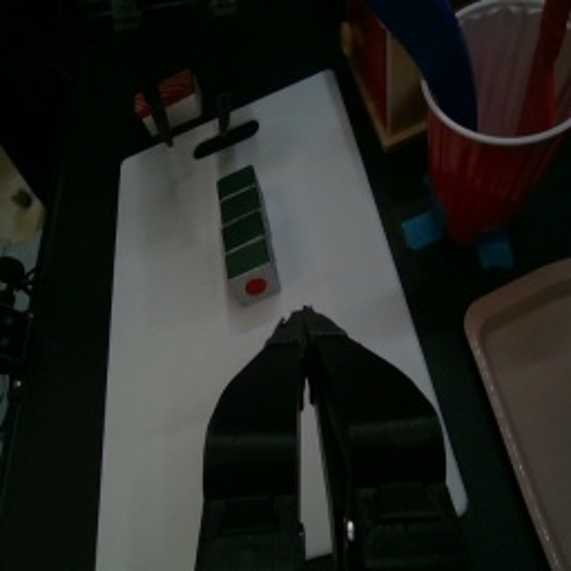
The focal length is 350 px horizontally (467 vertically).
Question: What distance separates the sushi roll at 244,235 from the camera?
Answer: Approx. 11.2 in.

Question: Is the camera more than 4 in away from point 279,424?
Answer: No.

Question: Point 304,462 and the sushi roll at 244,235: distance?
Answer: Approx. 5.4 in.

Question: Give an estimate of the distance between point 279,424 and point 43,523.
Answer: Approx. 11.7 in.

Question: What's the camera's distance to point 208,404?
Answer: Approx. 10.8 in.

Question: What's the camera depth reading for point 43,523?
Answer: Approx. 10.7 in.

